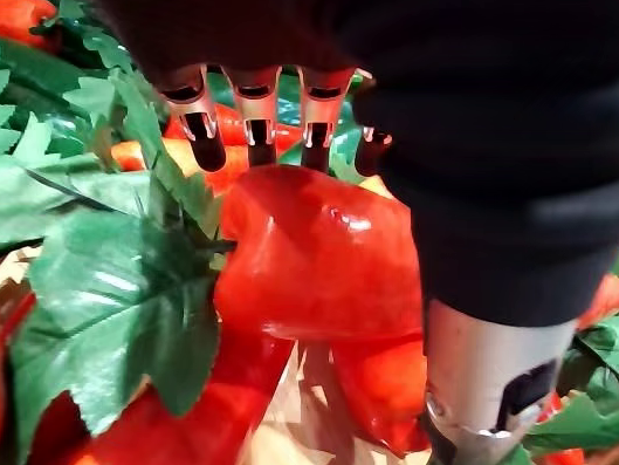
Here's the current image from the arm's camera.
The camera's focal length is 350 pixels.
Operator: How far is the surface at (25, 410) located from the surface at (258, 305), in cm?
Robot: 7.1 cm
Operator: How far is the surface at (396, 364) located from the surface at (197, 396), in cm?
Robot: 7.3 cm
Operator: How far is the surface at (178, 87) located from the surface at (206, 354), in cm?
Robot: 8.3 cm
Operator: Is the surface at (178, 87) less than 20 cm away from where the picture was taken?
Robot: Yes
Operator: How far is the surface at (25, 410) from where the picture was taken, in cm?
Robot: 9.2 cm
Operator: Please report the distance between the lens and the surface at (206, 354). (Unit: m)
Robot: 0.112 m
